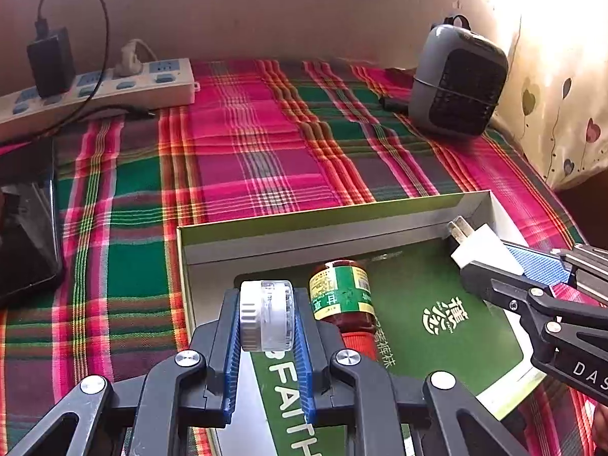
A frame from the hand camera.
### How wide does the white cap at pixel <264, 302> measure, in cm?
I'd say 1.8 cm.

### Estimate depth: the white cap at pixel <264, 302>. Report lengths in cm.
Depth: 10.5 cm.

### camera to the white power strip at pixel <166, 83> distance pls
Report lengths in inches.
10.9 in.

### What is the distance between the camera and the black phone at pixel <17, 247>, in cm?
Looks like 15.9 cm.

